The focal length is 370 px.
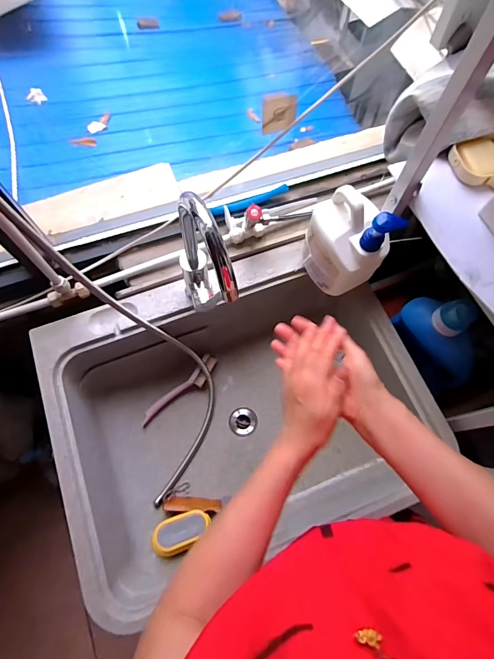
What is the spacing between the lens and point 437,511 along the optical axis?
1.263 ft

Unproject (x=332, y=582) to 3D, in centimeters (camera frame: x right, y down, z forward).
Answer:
(7.5, 22.1, 32.1)

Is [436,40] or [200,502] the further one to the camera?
[200,502]

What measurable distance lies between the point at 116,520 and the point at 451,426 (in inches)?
25.90

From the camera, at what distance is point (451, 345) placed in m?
0.724

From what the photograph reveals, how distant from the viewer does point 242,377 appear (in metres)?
0.946

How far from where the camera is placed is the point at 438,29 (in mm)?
589

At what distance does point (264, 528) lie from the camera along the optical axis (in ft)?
1.361

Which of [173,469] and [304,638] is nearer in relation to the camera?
[304,638]

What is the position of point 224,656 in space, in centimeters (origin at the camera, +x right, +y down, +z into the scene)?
(-1.7, 24.1, 27.0)

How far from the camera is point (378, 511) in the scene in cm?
61.5

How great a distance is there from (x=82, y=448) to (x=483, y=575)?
629mm

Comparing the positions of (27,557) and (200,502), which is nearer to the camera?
(200,502)

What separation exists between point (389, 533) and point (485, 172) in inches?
22.32

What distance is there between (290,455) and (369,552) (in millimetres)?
123

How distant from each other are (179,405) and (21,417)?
0.574 meters

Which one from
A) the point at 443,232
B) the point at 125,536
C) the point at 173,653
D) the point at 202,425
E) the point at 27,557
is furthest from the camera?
the point at 27,557

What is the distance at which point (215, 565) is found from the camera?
388 mm

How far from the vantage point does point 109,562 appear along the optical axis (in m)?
0.620

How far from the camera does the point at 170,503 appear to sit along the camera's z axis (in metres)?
0.782

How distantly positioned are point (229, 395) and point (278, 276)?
1.051 ft

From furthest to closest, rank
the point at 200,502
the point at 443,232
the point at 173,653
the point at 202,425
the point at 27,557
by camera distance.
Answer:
1. the point at 27,557
2. the point at 202,425
3. the point at 200,502
4. the point at 443,232
5. the point at 173,653

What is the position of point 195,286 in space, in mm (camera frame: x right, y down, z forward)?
(-99, -81, 696)
